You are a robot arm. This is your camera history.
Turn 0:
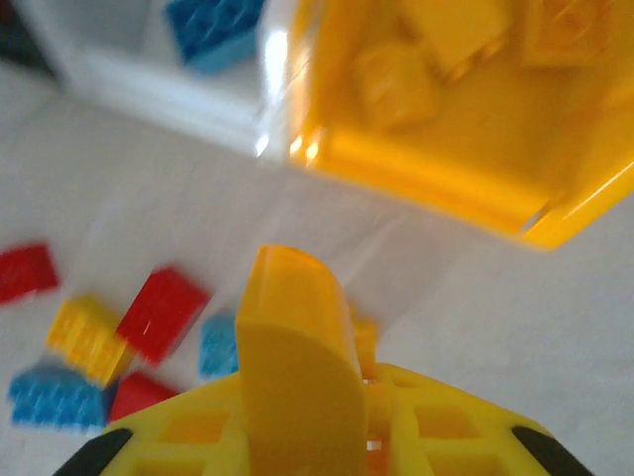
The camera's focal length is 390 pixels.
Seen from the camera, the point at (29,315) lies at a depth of 26 cm.
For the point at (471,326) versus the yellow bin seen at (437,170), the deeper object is the point at (471,326).
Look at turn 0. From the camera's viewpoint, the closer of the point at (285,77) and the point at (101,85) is the point at (285,77).
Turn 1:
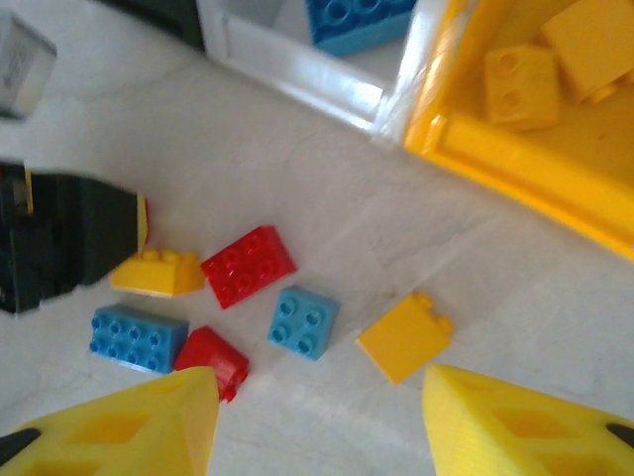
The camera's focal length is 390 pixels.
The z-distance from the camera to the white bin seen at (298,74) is 19 cm.
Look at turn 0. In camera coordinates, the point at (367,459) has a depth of 7 cm.
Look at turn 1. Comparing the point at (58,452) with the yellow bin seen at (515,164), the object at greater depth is the yellow bin seen at (515,164).
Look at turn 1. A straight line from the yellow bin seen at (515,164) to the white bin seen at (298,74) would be 11 cm long.
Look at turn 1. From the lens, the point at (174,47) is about 26 cm away.
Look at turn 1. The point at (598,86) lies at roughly 17 cm from the camera.
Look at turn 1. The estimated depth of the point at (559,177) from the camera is 15 cm.
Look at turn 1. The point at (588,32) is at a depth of 17 cm.
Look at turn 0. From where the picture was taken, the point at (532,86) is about 18 cm away.
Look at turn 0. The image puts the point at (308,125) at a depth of 15 cm.
